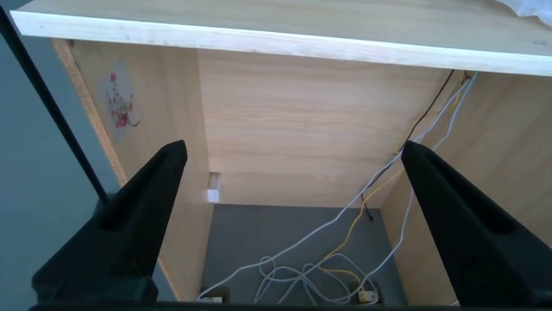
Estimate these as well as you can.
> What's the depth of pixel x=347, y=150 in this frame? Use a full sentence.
Pixel x=347, y=150 appears at a camera distance of 100.7 cm.
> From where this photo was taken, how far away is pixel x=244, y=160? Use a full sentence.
The camera's distance to pixel x=244, y=160 comes out to 101.9 cm.
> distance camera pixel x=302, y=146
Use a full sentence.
Along the camera's viewing axis, pixel x=302, y=146 is 98.4 cm out.
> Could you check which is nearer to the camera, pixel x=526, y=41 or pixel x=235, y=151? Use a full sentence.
Looking at pixel x=526, y=41 and pixel x=235, y=151, the camera sits closer to pixel x=526, y=41.
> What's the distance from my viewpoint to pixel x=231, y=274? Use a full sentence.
The depth of pixel x=231, y=274 is 104.3 cm.
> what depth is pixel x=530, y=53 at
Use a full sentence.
Seen from the camera, pixel x=530, y=53 lies at a depth of 24.8 cm.
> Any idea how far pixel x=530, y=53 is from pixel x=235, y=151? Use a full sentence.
Between pixel x=530, y=53 and pixel x=235, y=151, the distance is 82.3 cm.
